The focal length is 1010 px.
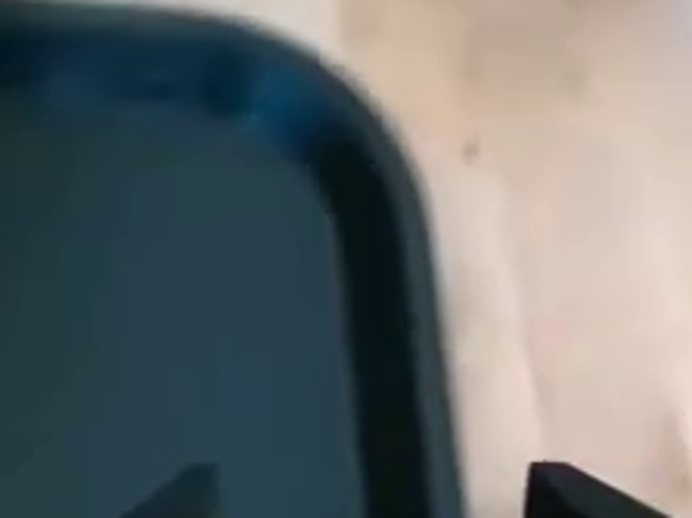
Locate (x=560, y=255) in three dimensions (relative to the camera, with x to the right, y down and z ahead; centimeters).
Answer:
(6.5, -0.1, 31.6)

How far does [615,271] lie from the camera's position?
0.32 meters

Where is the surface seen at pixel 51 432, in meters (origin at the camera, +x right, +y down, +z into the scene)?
(-0.074, 0.043, 0.243)

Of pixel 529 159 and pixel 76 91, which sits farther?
pixel 529 159

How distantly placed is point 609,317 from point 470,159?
0.213 ft

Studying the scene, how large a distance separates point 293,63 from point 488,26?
8.4cm

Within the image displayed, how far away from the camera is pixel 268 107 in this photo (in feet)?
0.97

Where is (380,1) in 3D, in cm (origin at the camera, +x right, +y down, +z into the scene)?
(1.0, -8.4, 33.6)

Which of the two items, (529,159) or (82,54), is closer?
(82,54)

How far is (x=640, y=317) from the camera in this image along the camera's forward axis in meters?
0.32

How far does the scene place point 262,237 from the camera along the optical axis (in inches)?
11.24

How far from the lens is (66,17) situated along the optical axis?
276 millimetres

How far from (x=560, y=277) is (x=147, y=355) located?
13.0 centimetres

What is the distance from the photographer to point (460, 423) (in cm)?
28.1

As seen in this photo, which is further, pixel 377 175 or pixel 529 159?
pixel 529 159

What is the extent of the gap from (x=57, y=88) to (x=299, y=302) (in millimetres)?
92

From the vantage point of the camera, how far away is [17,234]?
26.2cm

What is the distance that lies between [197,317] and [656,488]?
14.1 cm

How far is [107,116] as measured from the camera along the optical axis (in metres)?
0.28

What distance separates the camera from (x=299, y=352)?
0.900 feet

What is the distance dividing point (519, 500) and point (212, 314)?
9.9 cm
